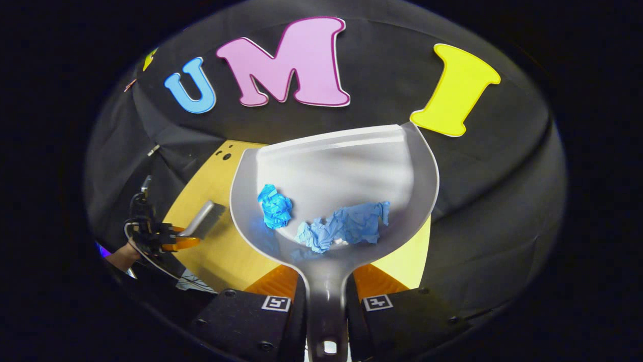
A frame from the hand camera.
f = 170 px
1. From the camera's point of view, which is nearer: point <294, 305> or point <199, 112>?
point <294, 305>
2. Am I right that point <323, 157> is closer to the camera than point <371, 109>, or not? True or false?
True.
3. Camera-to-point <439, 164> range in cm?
40.9
